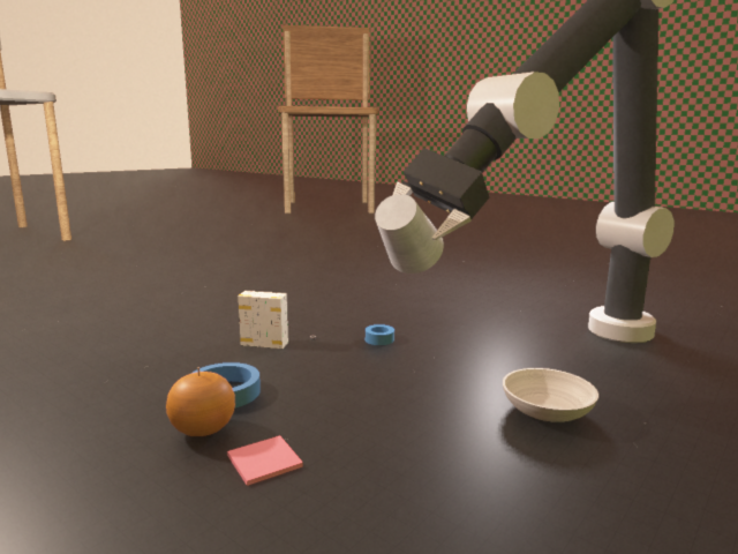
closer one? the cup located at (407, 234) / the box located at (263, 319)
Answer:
Going with the cup.
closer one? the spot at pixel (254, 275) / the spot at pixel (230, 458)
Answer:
Going with the spot at pixel (230, 458).
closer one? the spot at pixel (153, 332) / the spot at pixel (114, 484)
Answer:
Going with the spot at pixel (114, 484).
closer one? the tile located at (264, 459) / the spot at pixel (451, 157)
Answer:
Going with the tile located at (264, 459).
